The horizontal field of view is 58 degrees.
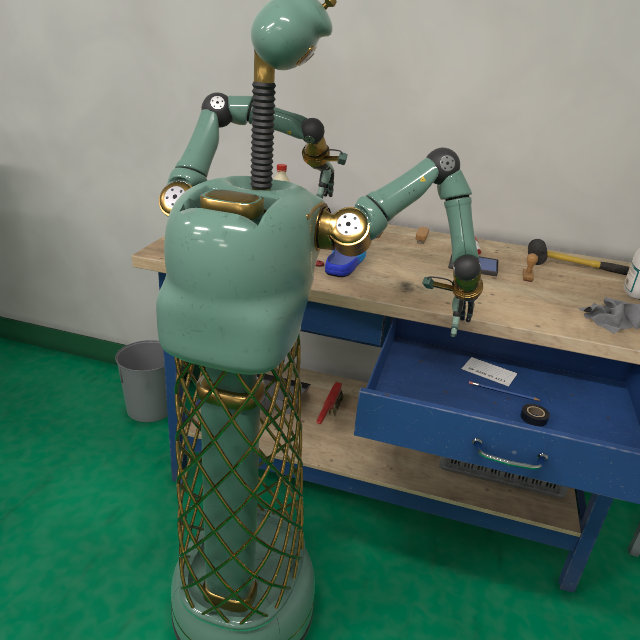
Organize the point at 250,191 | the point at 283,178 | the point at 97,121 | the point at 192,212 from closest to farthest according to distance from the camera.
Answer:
the point at 192,212
the point at 250,191
the point at 283,178
the point at 97,121

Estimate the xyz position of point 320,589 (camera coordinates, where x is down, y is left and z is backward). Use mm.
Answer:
(823, -2, -1754)

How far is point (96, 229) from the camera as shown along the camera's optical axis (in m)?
2.459

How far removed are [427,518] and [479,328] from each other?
903 mm

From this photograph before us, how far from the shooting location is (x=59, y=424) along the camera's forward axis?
2344mm

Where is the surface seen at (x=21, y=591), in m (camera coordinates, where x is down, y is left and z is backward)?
(0.793, 0.872, -1.679)

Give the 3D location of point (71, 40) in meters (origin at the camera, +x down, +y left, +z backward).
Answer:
(-1.032, 0.918, -2.122)

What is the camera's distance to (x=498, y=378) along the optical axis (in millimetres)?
1486

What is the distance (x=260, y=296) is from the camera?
997 millimetres

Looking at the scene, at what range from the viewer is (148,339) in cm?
264.5

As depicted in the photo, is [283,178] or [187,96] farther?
[187,96]

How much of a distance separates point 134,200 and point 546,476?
73.84 inches

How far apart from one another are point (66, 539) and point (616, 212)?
2063mm

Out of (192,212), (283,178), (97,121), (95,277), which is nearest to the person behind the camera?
(192,212)

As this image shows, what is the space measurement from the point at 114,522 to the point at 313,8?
66.24 inches

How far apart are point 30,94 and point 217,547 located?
1914 mm

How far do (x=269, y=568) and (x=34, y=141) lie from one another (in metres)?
1.917

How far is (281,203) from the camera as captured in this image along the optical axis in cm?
101.8

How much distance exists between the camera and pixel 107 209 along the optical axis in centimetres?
239.9

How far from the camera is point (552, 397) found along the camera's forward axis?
1431 millimetres

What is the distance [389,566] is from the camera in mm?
1846

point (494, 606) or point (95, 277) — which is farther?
point (95, 277)

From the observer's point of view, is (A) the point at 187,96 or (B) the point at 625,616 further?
(A) the point at 187,96
